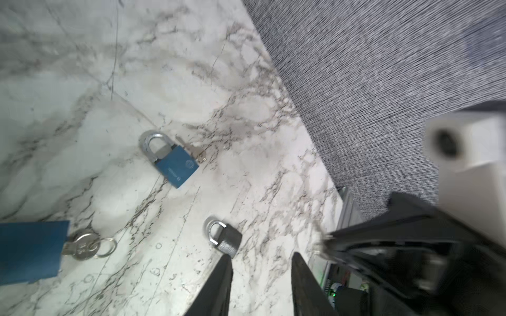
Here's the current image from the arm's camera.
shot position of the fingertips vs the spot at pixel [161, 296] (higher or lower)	higher
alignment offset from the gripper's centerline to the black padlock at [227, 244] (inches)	1.6 left; 4.0 down
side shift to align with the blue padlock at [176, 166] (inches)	3.7 left
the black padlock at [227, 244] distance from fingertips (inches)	5.8
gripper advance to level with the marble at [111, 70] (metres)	0.157
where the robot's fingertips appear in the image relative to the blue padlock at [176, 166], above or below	below
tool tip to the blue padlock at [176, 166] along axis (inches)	4.7
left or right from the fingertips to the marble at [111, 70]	left
